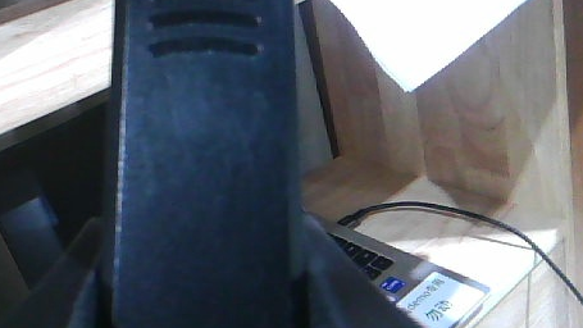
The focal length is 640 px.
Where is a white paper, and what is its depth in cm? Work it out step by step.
Position in the image: (441, 301)
Edge pixels: (423, 281), (461, 319)
Size in the image = sqrt((461 - 423)^2 + (319 - 281)^2) = 54 px
Actual size ≈ 5.2 cm
Depth = focal length * actual size / size in the image = 640 * 5.2 / 54 = 61.6 cm
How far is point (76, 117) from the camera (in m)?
0.66
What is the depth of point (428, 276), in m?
0.63
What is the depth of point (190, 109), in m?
0.10
